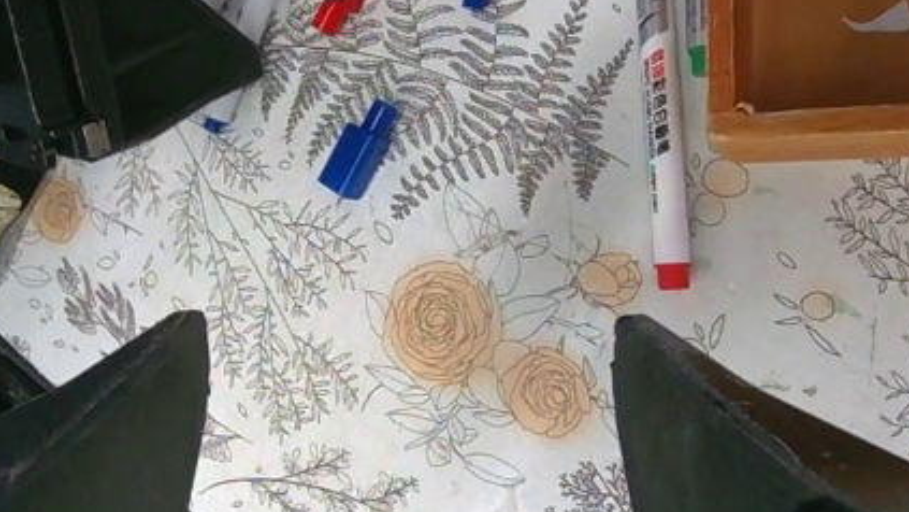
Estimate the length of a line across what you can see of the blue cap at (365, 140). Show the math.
Actual span ≈ 3.4 cm
Opposite edges: (338, 193), (386, 101)
Apparent span = √((386 - 338)² + (193 - 101)²) = 104 px
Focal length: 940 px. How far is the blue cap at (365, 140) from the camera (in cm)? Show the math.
Depth = focal length × actual span / apparent span = 940 × 3.4 / 104 = 30.7 cm
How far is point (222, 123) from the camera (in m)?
0.342
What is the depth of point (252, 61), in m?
0.326
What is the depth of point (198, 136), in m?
0.348
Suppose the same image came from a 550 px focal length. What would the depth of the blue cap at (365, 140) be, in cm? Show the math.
Depth = focal length × actual span / apparent span = 550 × 3.4 / 104 = 18.0 cm
